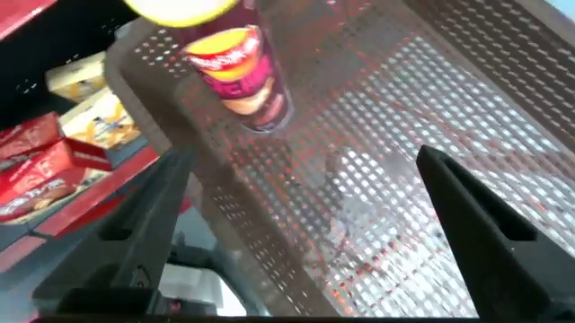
the can seen at 238,72 depth (from camera) = 20.4 cm
the spot at 82,269 vs the spot at 355,191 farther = the spot at 355,191
the spot at 397,97 depth estimate = 39.3 cm
dist the spot at 38,215 to the can seen at 238,72 = 69.2 cm
